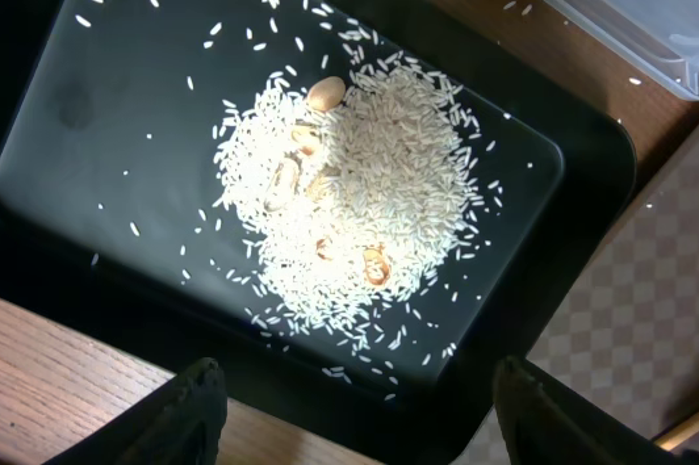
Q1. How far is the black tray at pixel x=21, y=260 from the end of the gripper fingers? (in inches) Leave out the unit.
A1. 7.5

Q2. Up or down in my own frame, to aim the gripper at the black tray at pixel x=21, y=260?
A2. down

